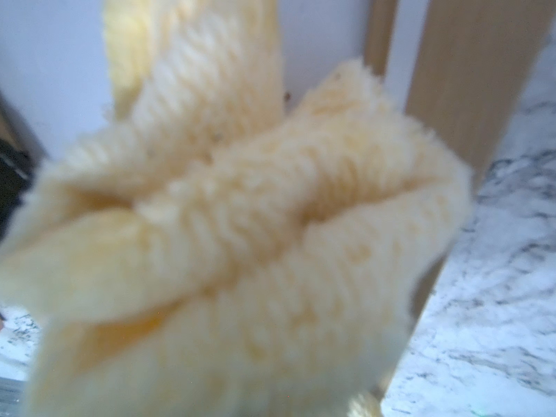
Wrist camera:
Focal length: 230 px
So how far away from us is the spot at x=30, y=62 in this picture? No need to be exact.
3 inches

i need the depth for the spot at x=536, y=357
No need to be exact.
4 inches

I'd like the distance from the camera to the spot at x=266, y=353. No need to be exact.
2 inches

